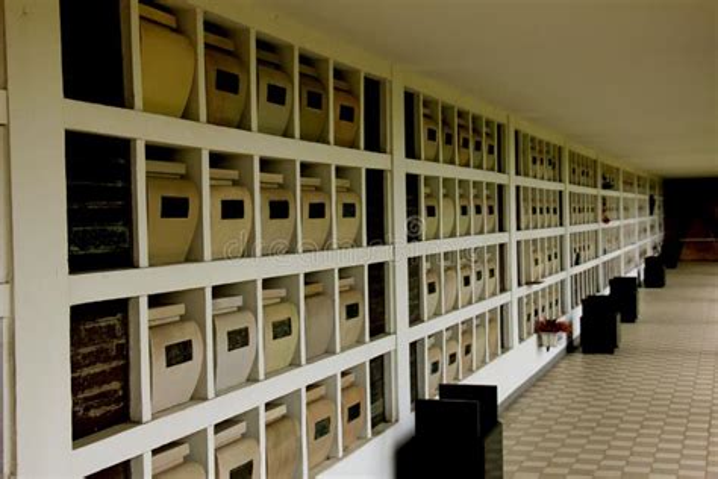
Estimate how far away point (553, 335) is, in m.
4.945
